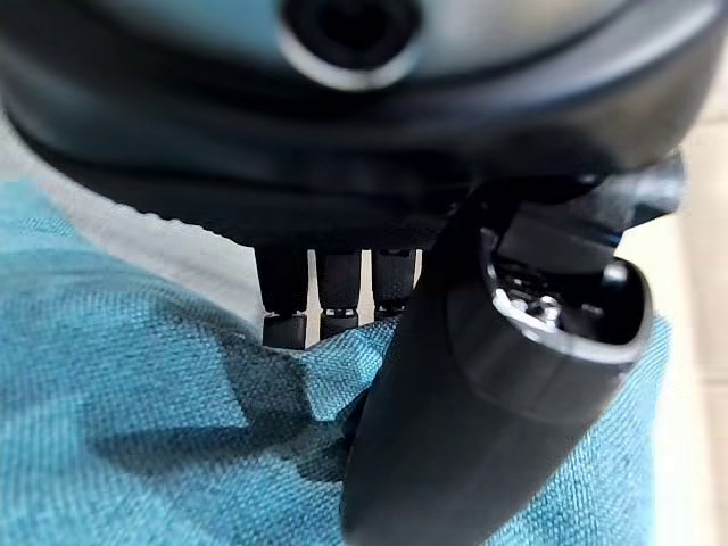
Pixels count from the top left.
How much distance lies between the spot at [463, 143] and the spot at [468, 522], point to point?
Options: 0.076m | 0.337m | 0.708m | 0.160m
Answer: 0.076m
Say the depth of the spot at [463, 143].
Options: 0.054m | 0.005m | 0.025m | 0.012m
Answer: 0.054m
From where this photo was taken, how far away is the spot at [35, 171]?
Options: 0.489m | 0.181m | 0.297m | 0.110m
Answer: 0.297m
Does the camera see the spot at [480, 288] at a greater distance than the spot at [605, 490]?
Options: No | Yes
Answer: No
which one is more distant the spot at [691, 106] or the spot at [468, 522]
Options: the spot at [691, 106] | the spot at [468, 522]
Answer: the spot at [468, 522]
